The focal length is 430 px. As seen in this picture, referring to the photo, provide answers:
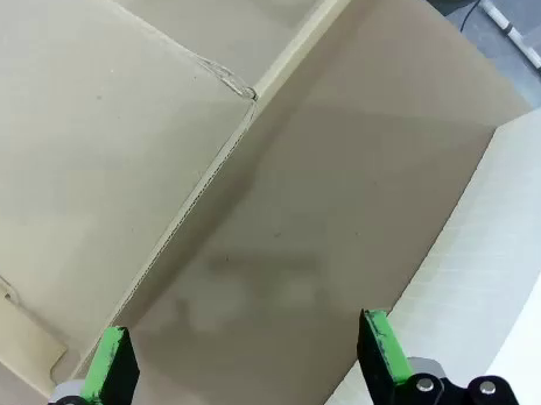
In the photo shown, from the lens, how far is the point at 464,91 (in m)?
0.288

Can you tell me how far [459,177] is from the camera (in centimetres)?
28.9

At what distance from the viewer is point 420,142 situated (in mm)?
286

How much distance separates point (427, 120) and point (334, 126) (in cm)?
6.8

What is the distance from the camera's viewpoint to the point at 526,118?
0.257 meters

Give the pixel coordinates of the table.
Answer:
(323, 255)

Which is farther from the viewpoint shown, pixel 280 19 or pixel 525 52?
pixel 525 52

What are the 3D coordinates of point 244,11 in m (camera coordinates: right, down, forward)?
(-0.017, -0.134, 0.277)

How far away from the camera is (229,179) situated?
0.286 meters

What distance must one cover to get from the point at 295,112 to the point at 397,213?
99 mm

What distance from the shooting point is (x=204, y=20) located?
277 mm

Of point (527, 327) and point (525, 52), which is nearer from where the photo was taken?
point (527, 327)

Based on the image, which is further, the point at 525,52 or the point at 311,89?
the point at 525,52

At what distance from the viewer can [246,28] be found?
0.278 meters

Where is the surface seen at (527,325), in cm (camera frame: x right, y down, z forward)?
(10.9, 5.0, 15.2)

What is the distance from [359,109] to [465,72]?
92 millimetres

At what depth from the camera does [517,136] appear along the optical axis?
0.832 feet

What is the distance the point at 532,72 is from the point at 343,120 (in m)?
0.992
